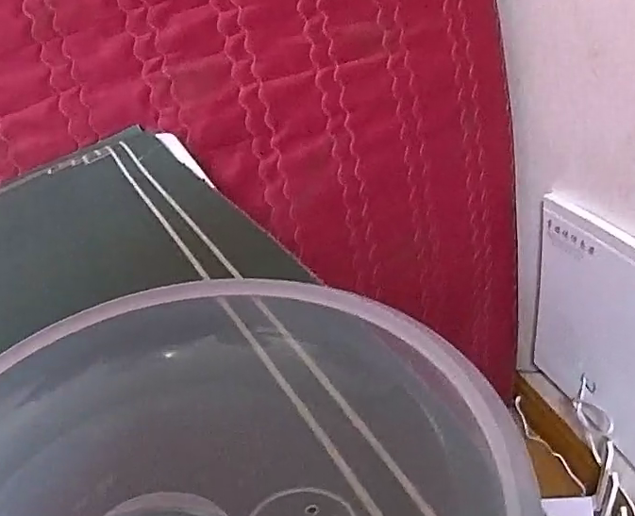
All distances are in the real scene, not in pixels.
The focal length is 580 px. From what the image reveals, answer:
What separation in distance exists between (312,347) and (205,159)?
19.82 inches

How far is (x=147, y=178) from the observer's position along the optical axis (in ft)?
1.577

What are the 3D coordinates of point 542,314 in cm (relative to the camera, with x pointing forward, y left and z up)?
(94.3, -38.4, -7.7)

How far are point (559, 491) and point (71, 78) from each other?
980mm

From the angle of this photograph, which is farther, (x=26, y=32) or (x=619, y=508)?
(x=619, y=508)

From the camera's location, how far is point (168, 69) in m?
0.643

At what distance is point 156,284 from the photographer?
32.1 cm

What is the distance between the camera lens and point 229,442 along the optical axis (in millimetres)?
203

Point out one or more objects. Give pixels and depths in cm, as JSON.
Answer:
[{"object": "bowl", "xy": [413, 335], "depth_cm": 19.0}]

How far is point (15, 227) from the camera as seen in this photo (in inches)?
17.96

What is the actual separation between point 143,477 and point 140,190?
308mm

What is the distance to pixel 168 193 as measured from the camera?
0.437m

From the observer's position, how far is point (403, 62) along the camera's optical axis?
0.745 m

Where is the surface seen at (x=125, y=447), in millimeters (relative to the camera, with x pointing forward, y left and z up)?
(205, 73, -71)

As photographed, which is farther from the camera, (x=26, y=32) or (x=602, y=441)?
(x=602, y=441)

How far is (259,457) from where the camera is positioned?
0.640ft

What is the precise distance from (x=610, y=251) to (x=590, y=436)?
325 mm

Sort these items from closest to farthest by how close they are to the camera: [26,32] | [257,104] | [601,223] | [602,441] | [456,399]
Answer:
[456,399] < [26,32] < [257,104] < [601,223] < [602,441]
